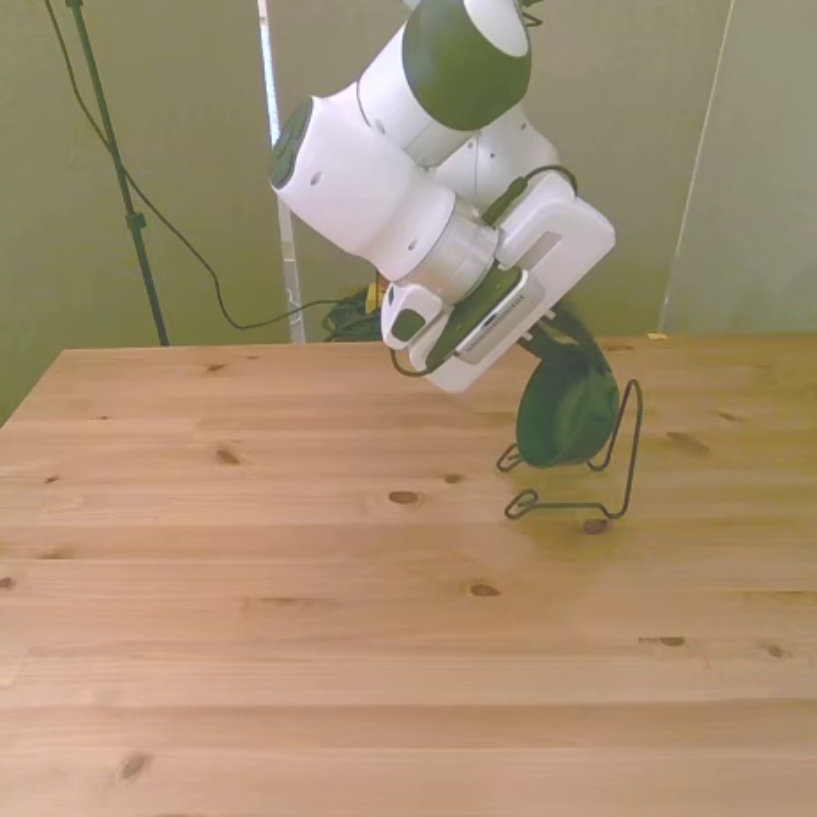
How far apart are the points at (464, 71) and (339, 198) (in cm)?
11.9
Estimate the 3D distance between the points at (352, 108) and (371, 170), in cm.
7.5
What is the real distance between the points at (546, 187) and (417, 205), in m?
0.103
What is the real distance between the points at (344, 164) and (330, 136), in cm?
2.1
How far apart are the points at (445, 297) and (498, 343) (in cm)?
8.1
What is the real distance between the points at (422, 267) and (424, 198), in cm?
5.0
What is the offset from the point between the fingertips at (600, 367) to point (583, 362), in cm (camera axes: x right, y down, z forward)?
-2.0, -0.4, -1.3
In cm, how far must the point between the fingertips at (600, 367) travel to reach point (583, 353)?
3.5
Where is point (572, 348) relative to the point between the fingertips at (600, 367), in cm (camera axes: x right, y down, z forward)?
-3.4, -1.6, -2.7
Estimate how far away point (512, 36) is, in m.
0.477
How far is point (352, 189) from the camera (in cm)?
49.4
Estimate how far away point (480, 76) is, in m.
0.474
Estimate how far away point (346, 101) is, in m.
0.536
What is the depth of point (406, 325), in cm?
57.4
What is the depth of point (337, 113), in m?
0.496
